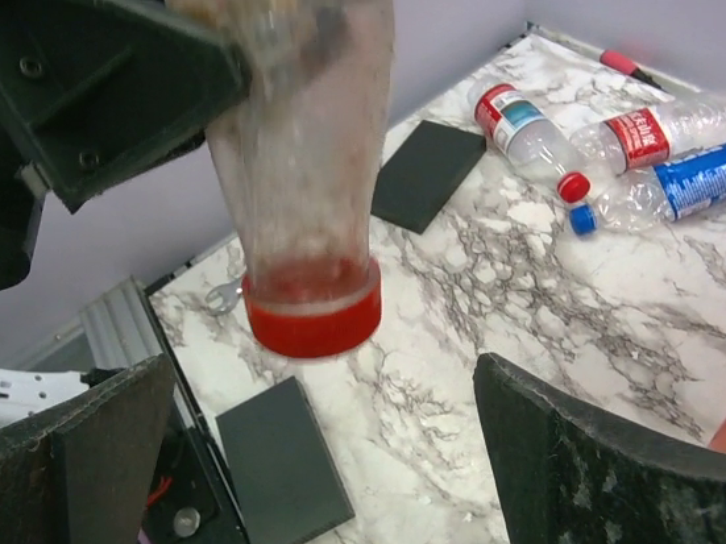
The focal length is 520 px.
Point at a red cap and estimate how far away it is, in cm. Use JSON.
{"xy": [572, 189], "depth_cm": 56.8}
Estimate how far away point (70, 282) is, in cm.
72.1
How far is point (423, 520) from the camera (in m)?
0.47
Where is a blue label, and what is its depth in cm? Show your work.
Pixel: (701, 179)
Opposite edges: (697, 154), (717, 202)
Size in pixels = sqrt((717 - 697)^2 + (202 - 154)^2) = 52 px
True size ≈ 5.3 cm
Depth = focal length * true size / size in pixels = 520 * 5.3 / 52 = 53.0 cm
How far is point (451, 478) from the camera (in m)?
0.48
